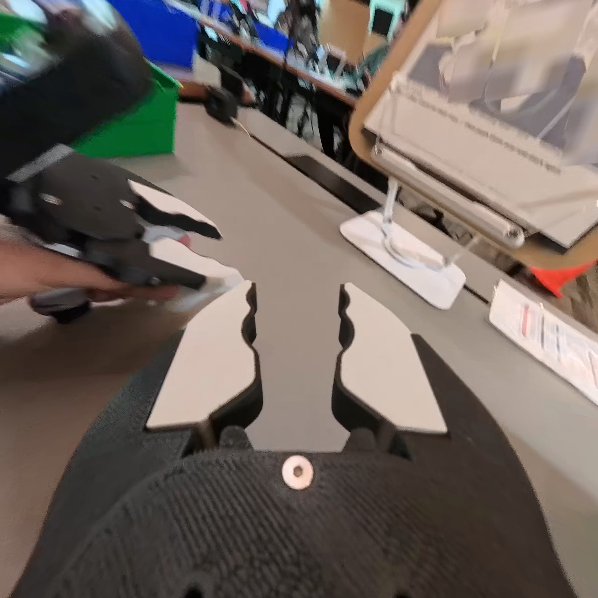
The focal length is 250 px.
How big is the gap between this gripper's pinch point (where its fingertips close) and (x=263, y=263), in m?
0.20

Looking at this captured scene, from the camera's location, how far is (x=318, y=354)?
0.880ft

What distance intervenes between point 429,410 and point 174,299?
0.23 m

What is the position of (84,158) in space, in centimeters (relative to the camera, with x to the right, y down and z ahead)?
(-13.9, -9.1, 16.3)

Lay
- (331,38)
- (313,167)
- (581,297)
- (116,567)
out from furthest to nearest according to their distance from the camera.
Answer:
(581,297), (331,38), (313,167), (116,567)

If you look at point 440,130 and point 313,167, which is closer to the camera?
point 440,130

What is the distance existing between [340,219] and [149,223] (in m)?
0.36

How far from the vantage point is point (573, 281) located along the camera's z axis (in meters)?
2.76

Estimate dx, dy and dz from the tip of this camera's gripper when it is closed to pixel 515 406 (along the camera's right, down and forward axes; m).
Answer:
(0.265, 0.139, 0.161)

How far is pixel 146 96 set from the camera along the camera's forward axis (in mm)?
109

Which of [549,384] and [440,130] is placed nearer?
[440,130]

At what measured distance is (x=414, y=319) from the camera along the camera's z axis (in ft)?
1.18

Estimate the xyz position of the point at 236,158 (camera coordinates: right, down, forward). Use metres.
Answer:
(-0.128, -0.289, 0.516)

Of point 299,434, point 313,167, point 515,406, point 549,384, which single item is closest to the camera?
point 299,434

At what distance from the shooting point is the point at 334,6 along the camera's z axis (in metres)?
1.48

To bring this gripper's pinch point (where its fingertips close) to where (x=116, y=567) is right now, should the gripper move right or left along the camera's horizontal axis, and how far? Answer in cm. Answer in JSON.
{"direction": "left", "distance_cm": 2.8}

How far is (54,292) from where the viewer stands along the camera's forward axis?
184mm

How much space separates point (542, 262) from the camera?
0.28 meters

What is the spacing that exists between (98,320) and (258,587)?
0.822ft

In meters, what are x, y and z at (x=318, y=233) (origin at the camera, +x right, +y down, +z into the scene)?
(0.033, -0.112, 0.428)

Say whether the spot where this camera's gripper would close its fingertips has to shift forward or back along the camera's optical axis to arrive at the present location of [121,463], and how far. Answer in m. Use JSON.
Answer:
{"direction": "back", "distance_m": 0.091}

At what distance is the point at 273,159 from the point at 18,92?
21.17 inches

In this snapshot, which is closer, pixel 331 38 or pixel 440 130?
pixel 440 130

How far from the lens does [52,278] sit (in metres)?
0.14

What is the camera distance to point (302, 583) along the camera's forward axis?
0.124 ft

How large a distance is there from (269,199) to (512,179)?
13.42 inches

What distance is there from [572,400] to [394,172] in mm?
400
